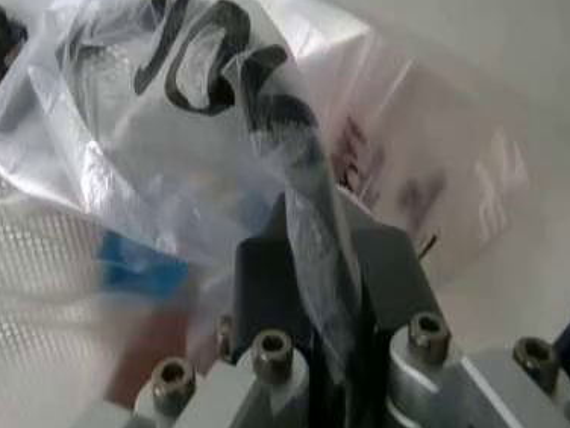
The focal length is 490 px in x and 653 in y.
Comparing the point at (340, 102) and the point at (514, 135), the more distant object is the point at (514, 135).
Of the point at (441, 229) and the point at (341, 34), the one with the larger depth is the point at (441, 229).
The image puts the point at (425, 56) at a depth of 38 cm.
